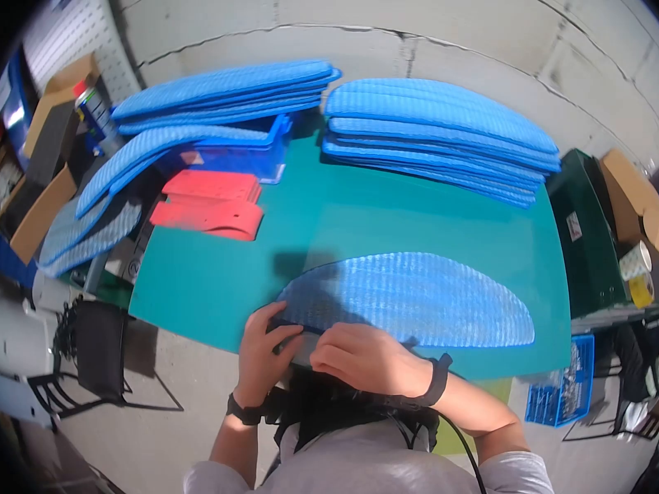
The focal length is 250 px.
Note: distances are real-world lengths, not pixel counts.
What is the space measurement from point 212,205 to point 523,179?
67.9 cm

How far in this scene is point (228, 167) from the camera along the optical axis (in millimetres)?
477

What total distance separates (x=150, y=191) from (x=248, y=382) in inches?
23.41

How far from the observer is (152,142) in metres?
0.357

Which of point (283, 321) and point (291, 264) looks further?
point (291, 264)

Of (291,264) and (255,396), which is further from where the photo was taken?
(291,264)

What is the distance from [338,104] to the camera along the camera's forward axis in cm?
39.9

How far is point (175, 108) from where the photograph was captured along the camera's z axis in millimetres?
401

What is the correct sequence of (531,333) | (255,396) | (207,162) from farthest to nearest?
(207,162), (531,333), (255,396)

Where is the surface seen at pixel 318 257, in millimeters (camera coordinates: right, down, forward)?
(-20, 20, 459)

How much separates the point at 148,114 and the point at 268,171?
1.104 feet

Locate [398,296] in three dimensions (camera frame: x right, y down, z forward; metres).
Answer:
(0.115, 0.082, 0.405)

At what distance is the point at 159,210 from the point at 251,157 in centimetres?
25.5

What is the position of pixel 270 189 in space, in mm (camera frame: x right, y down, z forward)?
(-123, -121, 510)

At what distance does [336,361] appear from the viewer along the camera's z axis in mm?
238

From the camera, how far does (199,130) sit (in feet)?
1.297

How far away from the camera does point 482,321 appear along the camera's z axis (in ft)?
1.237

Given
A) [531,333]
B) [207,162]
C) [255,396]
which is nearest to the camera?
[255,396]

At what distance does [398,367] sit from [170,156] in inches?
23.92

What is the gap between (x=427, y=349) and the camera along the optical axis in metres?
0.386

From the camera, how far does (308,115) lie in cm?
56.7

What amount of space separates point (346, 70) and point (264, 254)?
0.453 metres
